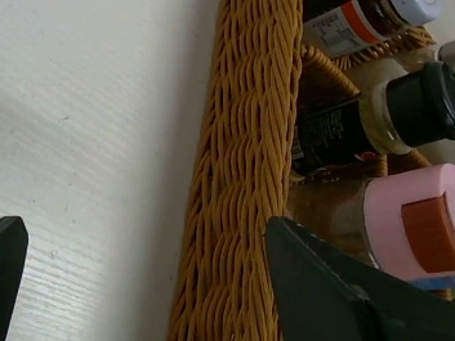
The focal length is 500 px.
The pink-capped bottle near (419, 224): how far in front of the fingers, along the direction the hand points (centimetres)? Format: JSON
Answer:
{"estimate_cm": 3}
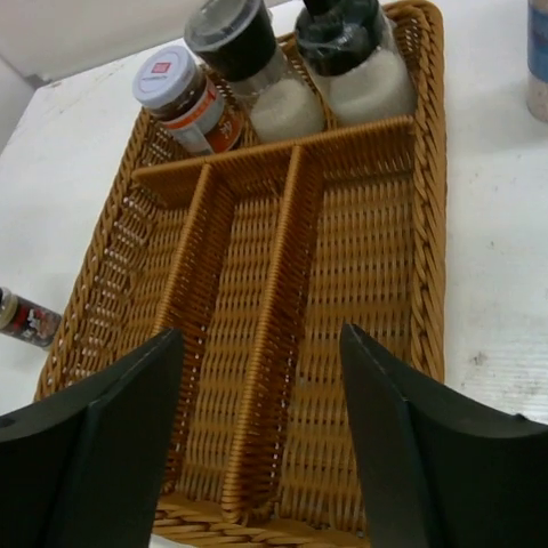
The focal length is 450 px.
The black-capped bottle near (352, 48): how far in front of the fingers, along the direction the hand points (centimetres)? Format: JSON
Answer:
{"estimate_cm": 21}
